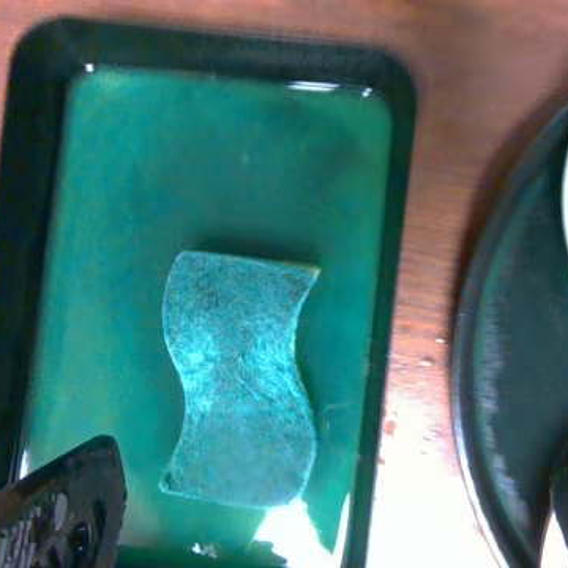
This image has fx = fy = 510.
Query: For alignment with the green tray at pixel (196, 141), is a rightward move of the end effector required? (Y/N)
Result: N.
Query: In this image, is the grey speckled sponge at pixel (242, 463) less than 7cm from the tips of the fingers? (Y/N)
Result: N.
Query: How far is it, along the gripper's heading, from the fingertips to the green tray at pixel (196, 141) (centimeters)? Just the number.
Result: 20.5
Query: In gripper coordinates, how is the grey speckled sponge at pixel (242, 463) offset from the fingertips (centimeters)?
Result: left by 4.4; down by 10.8; forward by 10.7
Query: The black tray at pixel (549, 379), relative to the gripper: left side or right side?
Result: right
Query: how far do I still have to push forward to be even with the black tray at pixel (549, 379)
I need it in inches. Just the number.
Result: 5.7
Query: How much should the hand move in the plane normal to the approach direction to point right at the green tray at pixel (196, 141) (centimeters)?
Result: left by 7.5; up by 2.1
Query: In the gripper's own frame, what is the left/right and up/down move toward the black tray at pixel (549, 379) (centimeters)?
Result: right by 10.9; down by 8.7
